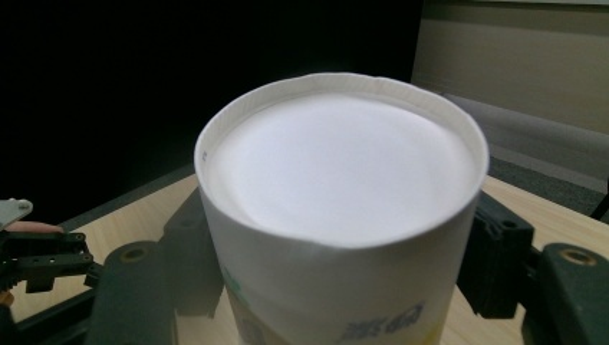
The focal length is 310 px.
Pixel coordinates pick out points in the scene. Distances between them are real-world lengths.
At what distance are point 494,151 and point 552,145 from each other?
0.838ft

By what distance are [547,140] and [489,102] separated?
0.373 metres

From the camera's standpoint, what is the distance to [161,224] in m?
0.429

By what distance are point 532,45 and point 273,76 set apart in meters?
1.107

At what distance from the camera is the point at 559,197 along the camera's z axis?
55.54 inches

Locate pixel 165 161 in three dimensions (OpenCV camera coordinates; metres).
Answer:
(-0.355, -0.027, 0.802)

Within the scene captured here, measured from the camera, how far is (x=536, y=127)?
1.559 m

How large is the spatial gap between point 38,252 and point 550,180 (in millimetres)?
1895

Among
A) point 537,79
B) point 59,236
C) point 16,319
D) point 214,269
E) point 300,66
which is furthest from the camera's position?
point 537,79

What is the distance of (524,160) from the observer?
5.324 feet

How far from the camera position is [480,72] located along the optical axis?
1.461 meters

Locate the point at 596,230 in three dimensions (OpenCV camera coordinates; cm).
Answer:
(32.3, 6.5, 34.2)

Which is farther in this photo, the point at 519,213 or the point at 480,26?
the point at 480,26

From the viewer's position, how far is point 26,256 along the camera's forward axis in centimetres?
24.7

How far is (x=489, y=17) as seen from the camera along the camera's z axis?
1.339m

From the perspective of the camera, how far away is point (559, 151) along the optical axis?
59.98 inches

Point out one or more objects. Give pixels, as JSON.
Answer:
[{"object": "upside-down paper cup", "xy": [338, 216]}]

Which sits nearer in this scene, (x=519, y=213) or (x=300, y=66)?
(x=519, y=213)
